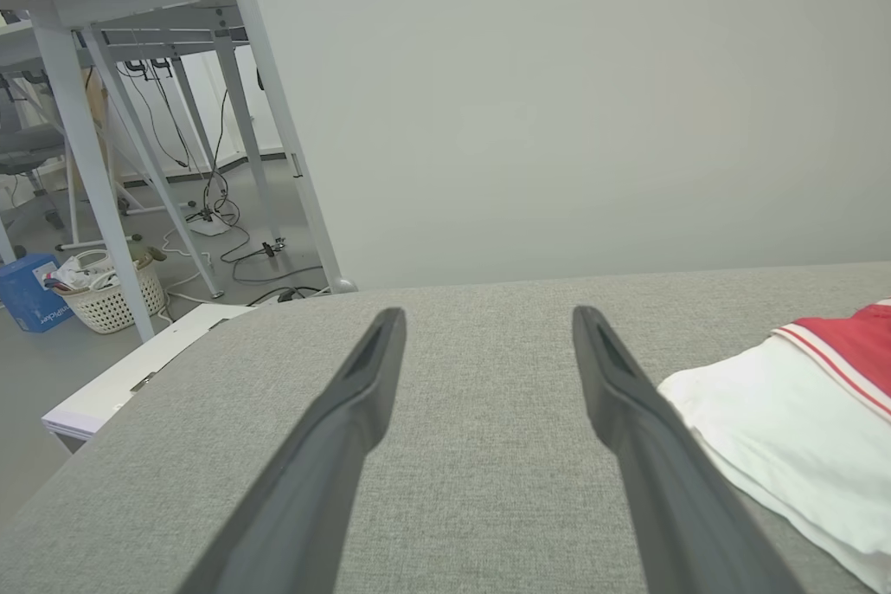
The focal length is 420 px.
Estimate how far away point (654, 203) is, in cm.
56.2
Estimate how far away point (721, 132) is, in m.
0.505
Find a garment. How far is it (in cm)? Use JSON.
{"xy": [854, 420], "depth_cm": 21.6}
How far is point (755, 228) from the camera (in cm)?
55.9
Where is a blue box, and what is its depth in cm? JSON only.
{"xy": [39, 309], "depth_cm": 115.6}
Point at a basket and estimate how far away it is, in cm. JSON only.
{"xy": [100, 307], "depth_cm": 108.9}
